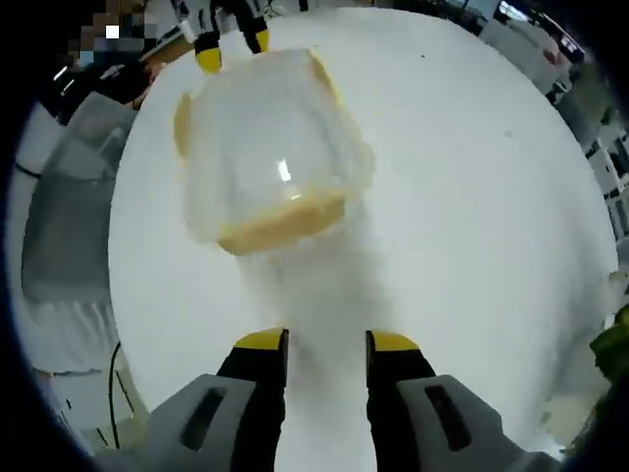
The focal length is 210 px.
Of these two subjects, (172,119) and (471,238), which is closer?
(471,238)

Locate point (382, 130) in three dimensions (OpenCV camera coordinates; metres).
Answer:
(0.061, -0.111, 0.185)

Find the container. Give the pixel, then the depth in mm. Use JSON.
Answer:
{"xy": [270, 138], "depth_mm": 191}

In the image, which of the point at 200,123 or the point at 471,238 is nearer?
the point at 471,238

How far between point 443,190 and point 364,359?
16.1cm

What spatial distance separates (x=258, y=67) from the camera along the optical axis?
0.782 feet

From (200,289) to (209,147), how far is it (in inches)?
6.19

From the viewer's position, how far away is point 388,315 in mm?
144

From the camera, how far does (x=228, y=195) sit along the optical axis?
17.8cm

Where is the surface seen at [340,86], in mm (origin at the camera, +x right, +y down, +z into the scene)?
(22, -192, 208)

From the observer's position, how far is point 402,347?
91mm

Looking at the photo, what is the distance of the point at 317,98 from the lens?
0.667 ft

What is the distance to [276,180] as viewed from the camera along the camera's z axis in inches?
7.00

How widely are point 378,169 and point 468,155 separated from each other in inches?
4.46

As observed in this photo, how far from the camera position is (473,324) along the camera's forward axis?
0.134 meters

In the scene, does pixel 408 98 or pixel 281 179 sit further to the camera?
pixel 408 98

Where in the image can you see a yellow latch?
(285, 221)

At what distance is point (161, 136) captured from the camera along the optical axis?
21.8 centimetres

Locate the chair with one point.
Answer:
[64,216]

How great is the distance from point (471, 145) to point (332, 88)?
180mm
